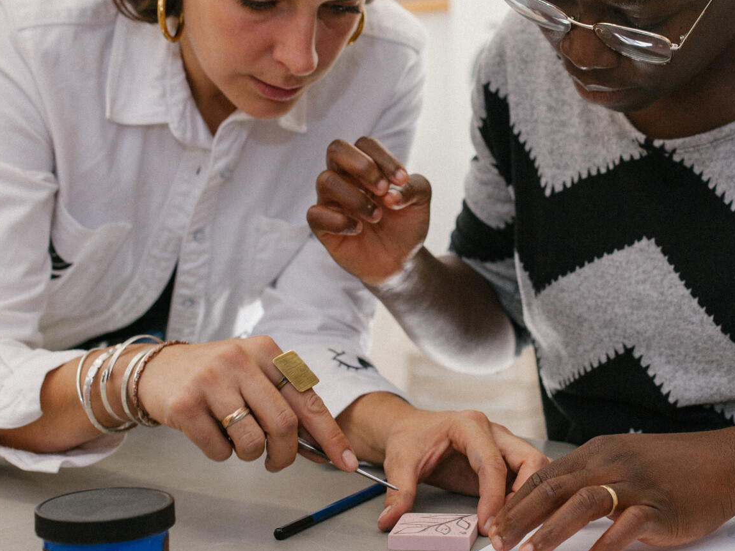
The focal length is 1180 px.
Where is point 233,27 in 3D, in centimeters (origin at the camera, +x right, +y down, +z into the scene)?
(-14, -26, 126)

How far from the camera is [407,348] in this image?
3008 millimetres

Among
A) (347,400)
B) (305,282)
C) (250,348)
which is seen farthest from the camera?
(305,282)

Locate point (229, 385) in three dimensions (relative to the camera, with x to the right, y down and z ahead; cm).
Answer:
(-12, 9, 106)

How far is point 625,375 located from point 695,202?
204mm

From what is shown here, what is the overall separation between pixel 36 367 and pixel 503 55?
2.12ft

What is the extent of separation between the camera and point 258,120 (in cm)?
148

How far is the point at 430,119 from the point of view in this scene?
10.2 ft

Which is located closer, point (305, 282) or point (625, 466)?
point (625, 466)

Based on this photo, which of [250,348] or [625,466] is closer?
[625,466]

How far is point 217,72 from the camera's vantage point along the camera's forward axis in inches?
52.0

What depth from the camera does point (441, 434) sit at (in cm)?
112

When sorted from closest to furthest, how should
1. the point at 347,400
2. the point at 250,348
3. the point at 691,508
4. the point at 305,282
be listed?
the point at 691,508, the point at 250,348, the point at 347,400, the point at 305,282

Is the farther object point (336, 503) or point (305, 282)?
point (305, 282)

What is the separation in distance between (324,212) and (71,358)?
1.01ft

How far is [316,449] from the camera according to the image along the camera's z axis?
1.12m

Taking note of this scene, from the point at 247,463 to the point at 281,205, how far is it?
0.41 m

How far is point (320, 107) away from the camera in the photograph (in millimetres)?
1526

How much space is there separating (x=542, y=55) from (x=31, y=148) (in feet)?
1.93

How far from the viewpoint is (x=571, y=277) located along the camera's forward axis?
1.31 m

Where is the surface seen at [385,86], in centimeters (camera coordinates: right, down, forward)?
(2, -25, 154)

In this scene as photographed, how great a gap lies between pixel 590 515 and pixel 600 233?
0.48 metres

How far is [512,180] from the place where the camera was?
55.3 inches
